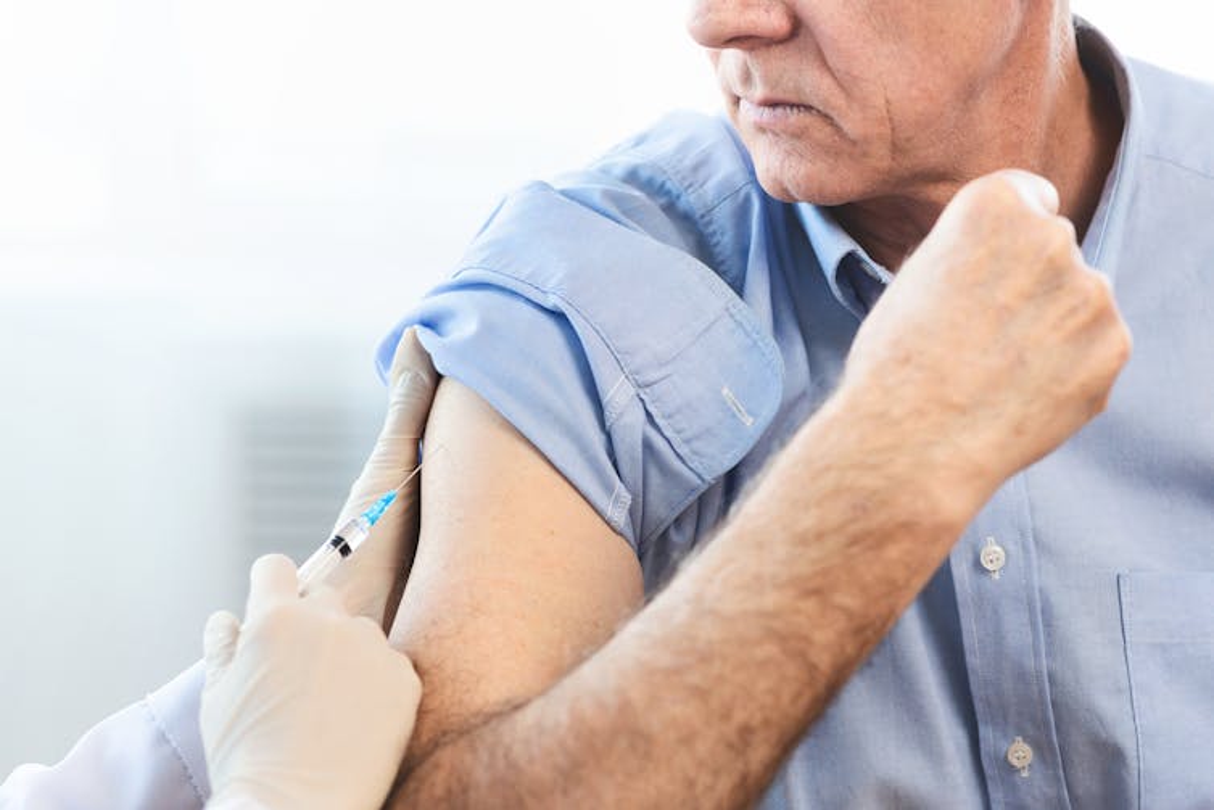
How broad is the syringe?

~1.0cm

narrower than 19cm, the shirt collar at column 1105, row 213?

yes

